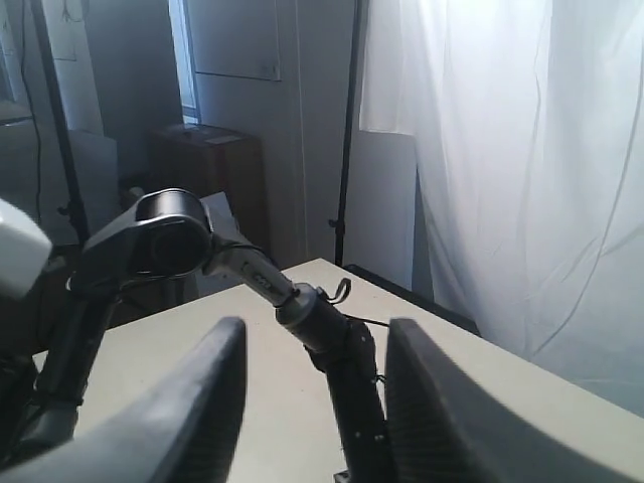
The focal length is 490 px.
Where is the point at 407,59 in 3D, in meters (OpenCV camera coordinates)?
(0.211, -0.394, 1.218)

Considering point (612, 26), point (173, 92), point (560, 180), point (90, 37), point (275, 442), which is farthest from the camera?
point (90, 37)

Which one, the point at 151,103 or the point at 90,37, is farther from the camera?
the point at 90,37

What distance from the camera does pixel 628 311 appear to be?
899 mm

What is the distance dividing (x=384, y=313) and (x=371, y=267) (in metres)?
0.66

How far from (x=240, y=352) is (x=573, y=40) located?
0.94m

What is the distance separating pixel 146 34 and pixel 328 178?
1606 millimetres

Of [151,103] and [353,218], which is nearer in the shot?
[353,218]

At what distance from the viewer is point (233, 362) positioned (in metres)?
0.10

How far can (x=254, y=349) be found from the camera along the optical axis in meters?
0.98

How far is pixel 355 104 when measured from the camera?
4.715ft

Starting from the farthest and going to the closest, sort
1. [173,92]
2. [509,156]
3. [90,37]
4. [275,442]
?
1. [90,37]
2. [173,92]
3. [509,156]
4. [275,442]

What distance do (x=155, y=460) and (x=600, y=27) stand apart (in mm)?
958

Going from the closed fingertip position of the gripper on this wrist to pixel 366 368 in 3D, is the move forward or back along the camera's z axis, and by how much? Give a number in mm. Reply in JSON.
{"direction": "forward", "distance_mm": 418}

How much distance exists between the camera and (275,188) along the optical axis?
236.1 cm

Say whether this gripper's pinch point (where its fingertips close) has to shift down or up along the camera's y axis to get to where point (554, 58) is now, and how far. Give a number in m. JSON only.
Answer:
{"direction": "up", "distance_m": 0.320}

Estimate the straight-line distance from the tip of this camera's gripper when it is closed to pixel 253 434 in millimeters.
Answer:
715

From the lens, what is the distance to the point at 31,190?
6.914ft

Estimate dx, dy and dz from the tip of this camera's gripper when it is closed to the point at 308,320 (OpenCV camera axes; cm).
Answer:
(-1.2, 7.1, 39.4)

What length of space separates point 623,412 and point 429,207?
2.066ft

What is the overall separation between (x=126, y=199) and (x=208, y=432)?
236.1 centimetres

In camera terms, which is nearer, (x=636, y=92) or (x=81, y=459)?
(x=81, y=459)

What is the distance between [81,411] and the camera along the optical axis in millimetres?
824

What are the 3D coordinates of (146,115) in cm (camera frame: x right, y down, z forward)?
(-107.2, -65.2, 306.8)

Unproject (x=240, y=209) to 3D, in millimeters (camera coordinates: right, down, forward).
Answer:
(-380, -54, 2358)

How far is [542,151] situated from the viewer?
3.128 ft

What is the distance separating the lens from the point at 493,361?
3.039 ft
